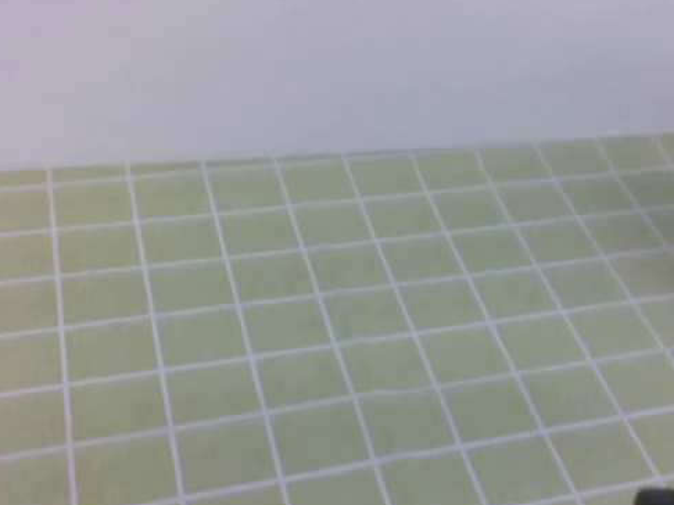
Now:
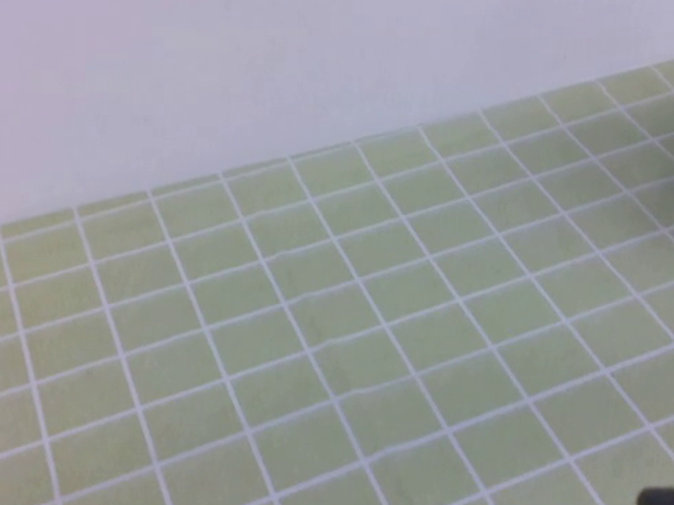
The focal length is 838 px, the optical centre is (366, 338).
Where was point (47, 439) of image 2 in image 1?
[67, 384]
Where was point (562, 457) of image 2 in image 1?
[569, 492]
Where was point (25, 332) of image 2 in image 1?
[61, 276]
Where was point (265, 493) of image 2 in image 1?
[273, 474]
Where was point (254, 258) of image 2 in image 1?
[295, 246]
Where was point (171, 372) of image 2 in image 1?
[198, 341]
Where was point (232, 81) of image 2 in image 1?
[306, 70]
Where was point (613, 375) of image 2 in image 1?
[630, 422]
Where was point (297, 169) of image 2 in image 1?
[350, 168]
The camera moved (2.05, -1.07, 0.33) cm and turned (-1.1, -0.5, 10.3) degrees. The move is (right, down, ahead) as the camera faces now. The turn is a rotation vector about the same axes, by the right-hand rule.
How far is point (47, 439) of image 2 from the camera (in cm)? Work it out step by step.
In image 1: (67, 384)
Lens distortion: small
Corrected for the turn = (67, 384) rotated by (1.1, 0.5, -10.3) degrees = (87, 420)
Shift in x = 87 − 47 = 40 px
Pixels from centre = 87 − 366 = -279 px
Depth = (focal length × move right − pixels from centre × move ahead) ÷ shift = (838 × 2.05 − (-279) × 0.33) ÷ 40 = (1717.9 − (-92.07)) ÷ 40 = 1809.97 ÷ 40 = 45.2 cm
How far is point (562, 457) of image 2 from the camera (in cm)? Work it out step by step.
In image 1: (569, 492)
Lens distortion: small
Corrected for the turn = (569, 492) rotated by (1.1, 0.5, -10.3) degrees = (599, 436)
Shift in x = 599 − 562 = 37 px
Pixels from centre = 599 − 366 = 233 px
Depth = (focal length × move right − pixels from centre × move ahead) ÷ shift = (838 × 2.05 − 233 × 0.33) ÷ 37 = (1717.9 − 76.89) ÷ 37 = 1641.01 ÷ 37 = 44.4 cm
